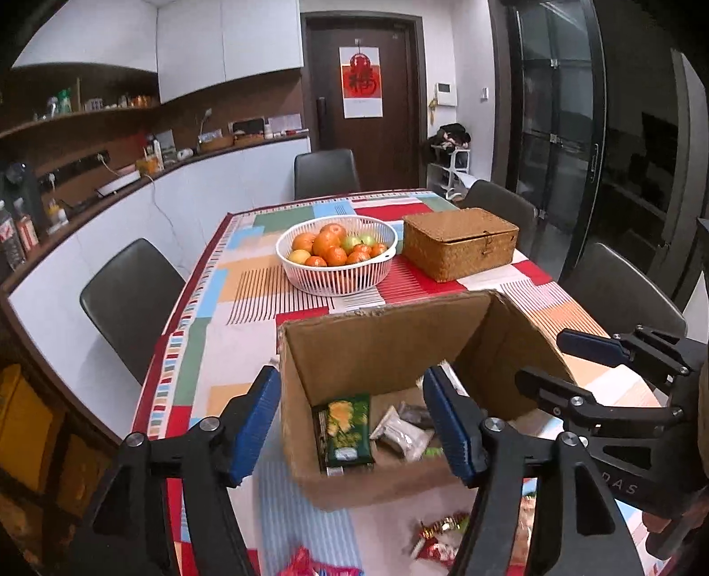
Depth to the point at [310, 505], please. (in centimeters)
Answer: 22.4
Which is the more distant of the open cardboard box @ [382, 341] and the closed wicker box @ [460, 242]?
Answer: closed wicker box
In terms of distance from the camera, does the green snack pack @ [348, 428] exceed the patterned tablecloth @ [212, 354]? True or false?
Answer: false
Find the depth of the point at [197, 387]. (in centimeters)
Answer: 35.5
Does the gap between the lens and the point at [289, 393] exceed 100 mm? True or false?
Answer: true
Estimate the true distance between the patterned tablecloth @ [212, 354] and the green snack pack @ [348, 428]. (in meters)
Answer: 0.279
